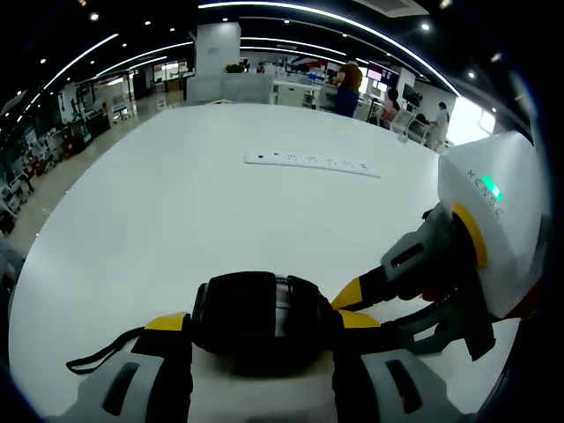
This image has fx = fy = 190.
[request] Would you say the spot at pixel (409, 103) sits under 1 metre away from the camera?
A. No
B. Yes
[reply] A
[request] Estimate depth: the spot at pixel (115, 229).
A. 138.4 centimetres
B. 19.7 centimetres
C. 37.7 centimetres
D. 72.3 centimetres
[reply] B
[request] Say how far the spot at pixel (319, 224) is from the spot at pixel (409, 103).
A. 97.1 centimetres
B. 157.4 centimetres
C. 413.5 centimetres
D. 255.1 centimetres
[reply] C
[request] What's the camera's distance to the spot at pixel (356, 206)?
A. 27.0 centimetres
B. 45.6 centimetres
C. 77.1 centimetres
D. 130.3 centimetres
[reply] A
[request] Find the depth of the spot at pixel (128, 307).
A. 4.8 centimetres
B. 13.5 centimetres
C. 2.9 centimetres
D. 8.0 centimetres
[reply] B
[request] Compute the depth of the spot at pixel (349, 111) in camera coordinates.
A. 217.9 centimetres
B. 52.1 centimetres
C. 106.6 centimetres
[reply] A
